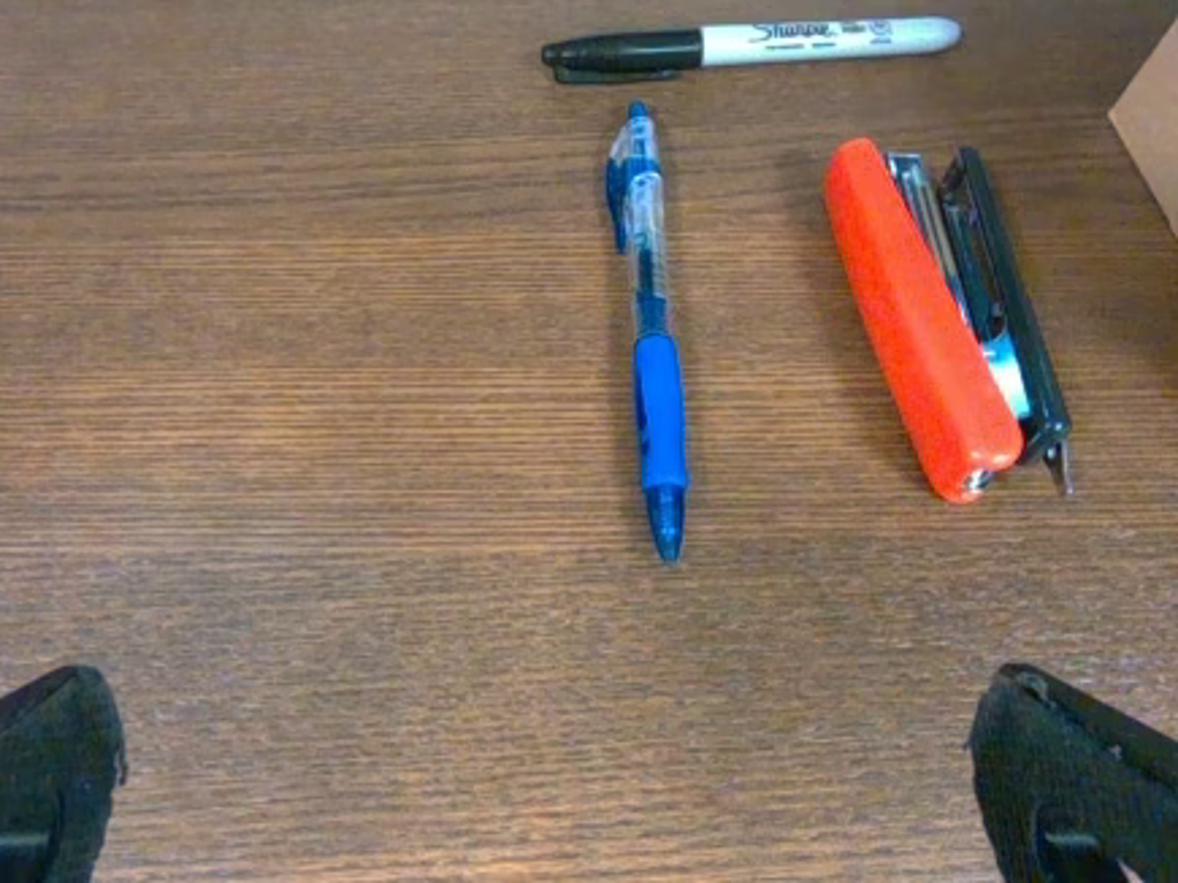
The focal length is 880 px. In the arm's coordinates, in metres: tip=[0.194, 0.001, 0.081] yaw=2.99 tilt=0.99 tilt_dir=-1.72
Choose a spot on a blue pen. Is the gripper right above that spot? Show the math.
Blue pen: at (629, 177)
Where the gripper would land: (553, 805)
Error right in the picture ≈ 0.019 m
Error up in the picture ≈ 0.164 m
Picture right, in the arm's axes = (cos(yaw), sin(yaw)) = (cos(2.99), sin(2.99)) = (-0.989, 0.151)
Picture up, in the arm's axes = (-sin(yaw), cos(yaw)) = (-0.151, -0.989)
Move = error right × picture right + error up × picture up = 0.019 × (-0.989, 0.151) + 0.164 × (-0.151, -0.989) = (-0.044, -0.159) m
Goal = tip + move = (0.194, 0.001) + (-0.044, -0.159) = (0.150, -0.158) m
Distance to move = √((-0.044)² + (-0.159)²) = 0.165 m
Lined up (within 0.02 m)? 0.165 ≥ 0.02, so no
